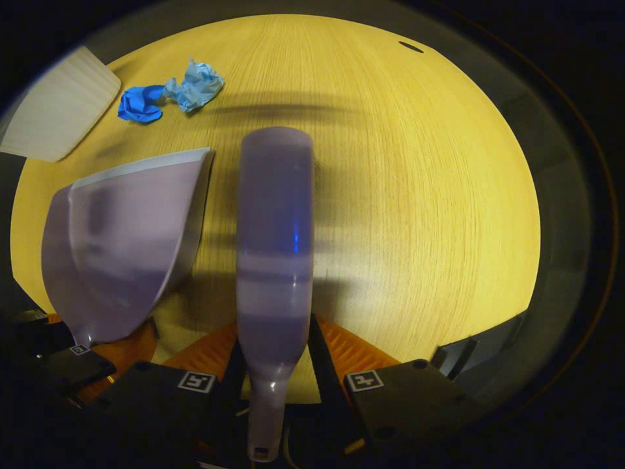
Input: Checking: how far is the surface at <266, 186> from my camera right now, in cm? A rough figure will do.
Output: 9 cm
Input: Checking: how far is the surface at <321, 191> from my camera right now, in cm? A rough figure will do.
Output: 14 cm
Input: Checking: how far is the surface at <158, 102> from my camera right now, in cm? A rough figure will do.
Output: 12 cm
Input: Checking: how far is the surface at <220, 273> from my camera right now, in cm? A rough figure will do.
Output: 13 cm
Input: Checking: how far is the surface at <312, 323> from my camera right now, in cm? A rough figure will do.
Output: 12 cm
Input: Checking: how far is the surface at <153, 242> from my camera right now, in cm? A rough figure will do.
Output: 12 cm
